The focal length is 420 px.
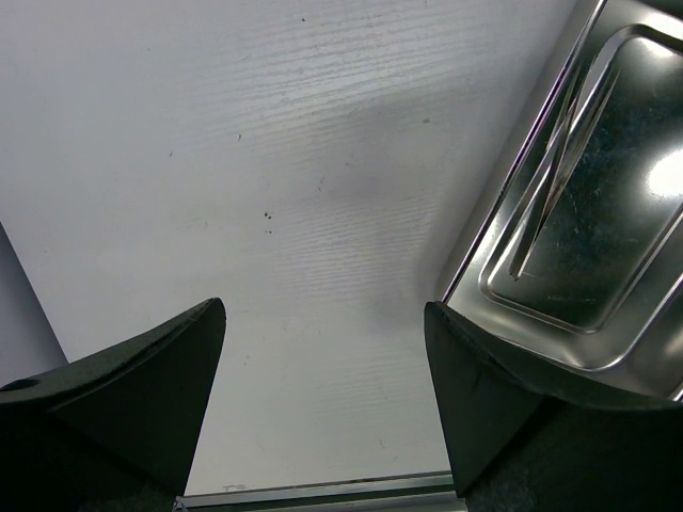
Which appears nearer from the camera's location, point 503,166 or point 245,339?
point 503,166

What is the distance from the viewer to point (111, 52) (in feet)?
0.79

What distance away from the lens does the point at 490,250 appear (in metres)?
0.27

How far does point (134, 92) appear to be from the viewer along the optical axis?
9.68 inches

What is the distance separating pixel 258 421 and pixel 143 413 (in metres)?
0.25

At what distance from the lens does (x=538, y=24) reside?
22.2 cm

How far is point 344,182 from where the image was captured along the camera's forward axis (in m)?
0.26

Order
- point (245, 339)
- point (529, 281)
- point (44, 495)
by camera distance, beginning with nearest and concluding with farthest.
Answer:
point (44, 495)
point (529, 281)
point (245, 339)

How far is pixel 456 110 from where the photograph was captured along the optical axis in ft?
0.79

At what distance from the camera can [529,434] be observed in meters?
0.07

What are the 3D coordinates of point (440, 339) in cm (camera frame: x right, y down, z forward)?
(3.1, 2.4, 12.8)

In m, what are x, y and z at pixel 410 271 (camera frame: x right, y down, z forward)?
(0.046, 0.007, 0.275)

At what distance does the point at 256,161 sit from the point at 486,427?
21.0 cm

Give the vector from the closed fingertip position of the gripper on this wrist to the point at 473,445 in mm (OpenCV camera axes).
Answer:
(36, 26, -53)

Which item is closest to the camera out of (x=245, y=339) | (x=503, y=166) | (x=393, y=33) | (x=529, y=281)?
(x=393, y=33)

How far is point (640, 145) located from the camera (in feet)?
0.79

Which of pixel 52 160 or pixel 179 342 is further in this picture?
pixel 52 160

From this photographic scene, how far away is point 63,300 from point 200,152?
152mm

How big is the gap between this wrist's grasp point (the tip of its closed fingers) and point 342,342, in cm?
15.3

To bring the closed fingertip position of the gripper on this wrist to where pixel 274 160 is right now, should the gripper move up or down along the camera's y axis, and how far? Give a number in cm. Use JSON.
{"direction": "up", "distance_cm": 7.8}

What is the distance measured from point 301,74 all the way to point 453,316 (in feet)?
0.58

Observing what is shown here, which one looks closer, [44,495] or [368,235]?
[44,495]

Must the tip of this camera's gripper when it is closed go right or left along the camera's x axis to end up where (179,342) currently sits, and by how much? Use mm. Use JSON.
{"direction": "left", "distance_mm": 37}

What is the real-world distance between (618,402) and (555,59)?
0.739 ft

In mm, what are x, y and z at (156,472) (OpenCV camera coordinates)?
(-42, 49, 96)

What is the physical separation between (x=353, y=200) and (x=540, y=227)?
11.7 centimetres

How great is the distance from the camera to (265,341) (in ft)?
0.98
